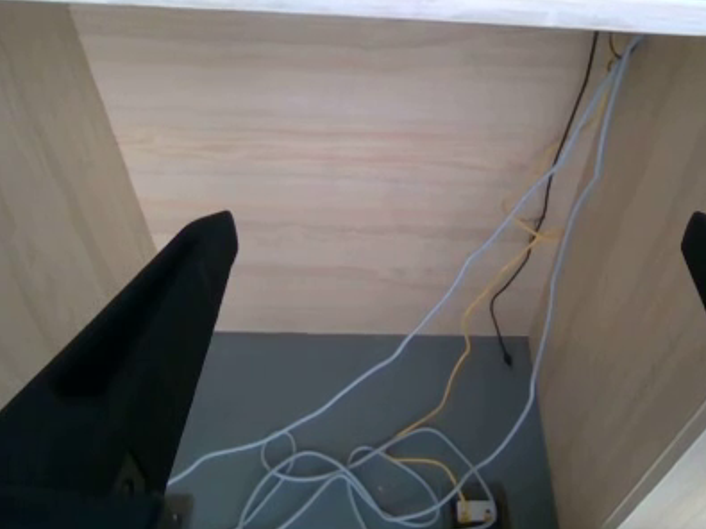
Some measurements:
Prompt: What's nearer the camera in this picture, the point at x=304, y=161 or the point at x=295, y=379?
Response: The point at x=304, y=161.

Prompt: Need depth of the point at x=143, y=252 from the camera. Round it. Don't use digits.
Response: One hundred eight centimetres.

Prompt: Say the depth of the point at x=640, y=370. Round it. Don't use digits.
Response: Seventy-two centimetres.

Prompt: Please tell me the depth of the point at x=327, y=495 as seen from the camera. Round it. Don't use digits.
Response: One hundred ten centimetres.

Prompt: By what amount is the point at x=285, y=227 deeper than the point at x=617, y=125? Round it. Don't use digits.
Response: Thirty centimetres.

